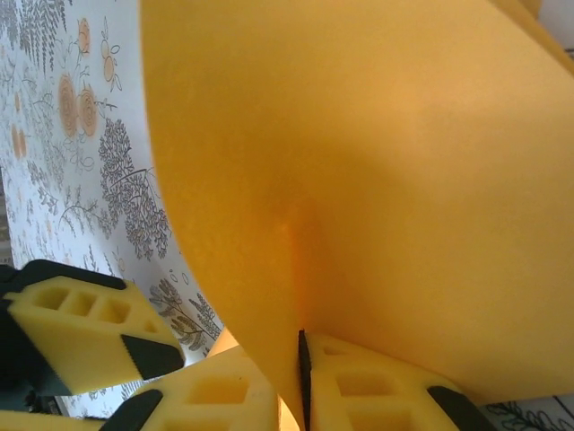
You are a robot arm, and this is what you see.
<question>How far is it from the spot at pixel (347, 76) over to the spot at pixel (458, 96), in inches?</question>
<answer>0.9 in</answer>
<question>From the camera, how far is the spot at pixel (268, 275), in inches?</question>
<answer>3.1 in</answer>
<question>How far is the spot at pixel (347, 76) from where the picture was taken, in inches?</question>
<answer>2.8 in</answer>
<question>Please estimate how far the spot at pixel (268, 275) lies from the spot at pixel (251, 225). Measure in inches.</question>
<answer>0.5 in</answer>
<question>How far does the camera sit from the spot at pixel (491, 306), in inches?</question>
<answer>2.4 in</answer>
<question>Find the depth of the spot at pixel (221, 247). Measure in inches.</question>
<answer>2.6 in</answer>
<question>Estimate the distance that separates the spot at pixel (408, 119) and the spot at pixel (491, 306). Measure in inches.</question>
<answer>1.5 in</answer>
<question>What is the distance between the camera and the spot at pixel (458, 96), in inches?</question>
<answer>2.3 in</answer>
